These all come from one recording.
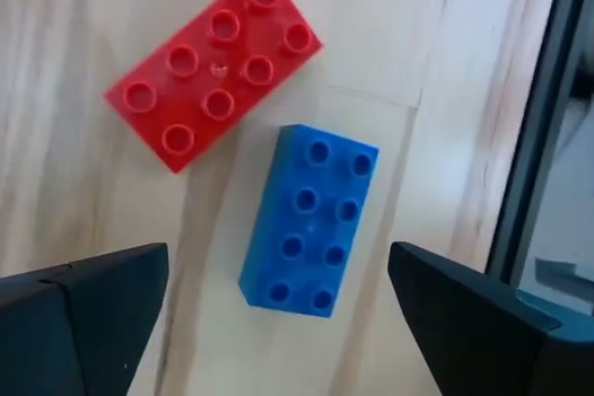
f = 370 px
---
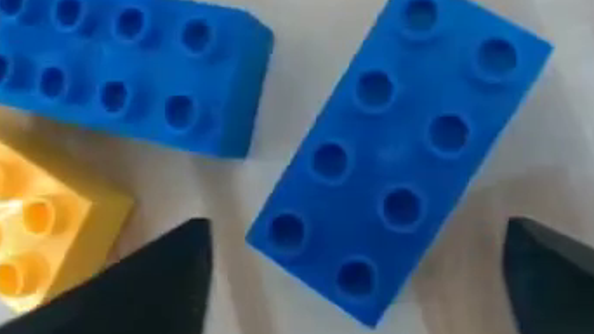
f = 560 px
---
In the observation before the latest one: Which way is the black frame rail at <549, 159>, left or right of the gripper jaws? right
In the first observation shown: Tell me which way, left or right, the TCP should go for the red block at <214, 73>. left
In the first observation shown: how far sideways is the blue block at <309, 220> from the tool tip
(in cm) 1.2 right
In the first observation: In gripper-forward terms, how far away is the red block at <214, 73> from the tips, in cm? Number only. 2.5
